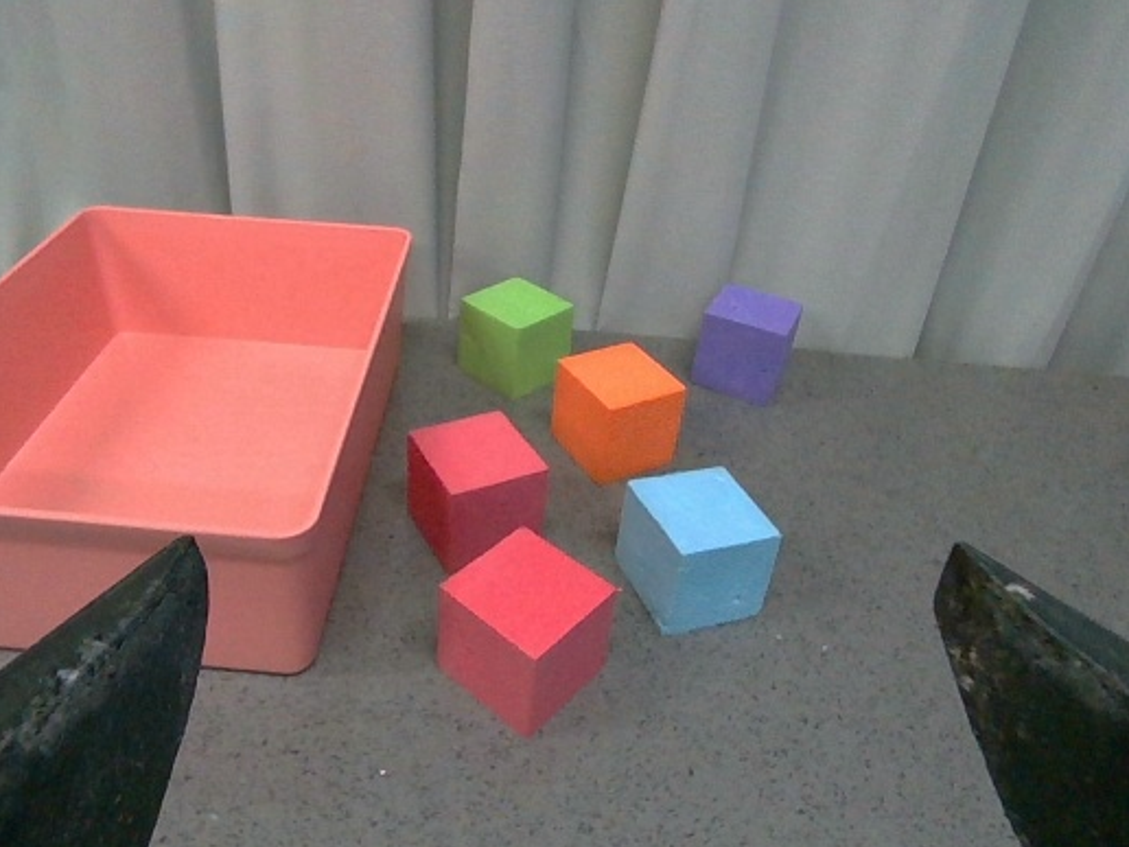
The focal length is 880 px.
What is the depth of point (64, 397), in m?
0.605
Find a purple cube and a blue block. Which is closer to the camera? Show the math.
Purple cube: pixel (751, 327), depth ≈ 62.4 cm
Blue block: pixel (696, 546), depth ≈ 43.0 cm
Compare the depths: 43.0 < 62.4
Closer to the camera: blue block
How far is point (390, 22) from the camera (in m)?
0.614
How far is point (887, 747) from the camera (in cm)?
40.7
